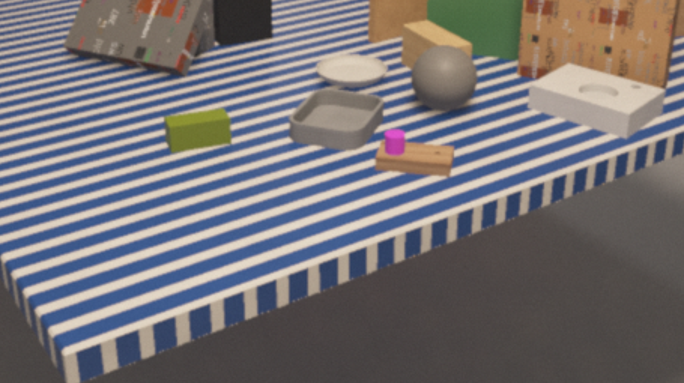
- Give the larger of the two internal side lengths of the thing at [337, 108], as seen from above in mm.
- Approx. 84 millimetres.
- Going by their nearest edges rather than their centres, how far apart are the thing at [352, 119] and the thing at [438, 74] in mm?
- Approx. 35 millimetres.
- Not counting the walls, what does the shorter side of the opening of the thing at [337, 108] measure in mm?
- Approx. 68 millimetres.
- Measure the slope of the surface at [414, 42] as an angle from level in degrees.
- Approx. 89°.
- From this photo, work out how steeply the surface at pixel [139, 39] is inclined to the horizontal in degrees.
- Approx. 47°.
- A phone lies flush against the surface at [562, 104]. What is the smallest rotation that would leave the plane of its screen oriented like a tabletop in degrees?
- Approx. 90°.
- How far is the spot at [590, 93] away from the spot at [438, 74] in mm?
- Approx. 162 millimetres.
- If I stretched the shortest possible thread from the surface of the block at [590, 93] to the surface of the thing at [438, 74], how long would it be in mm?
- Approx. 54 millimetres.
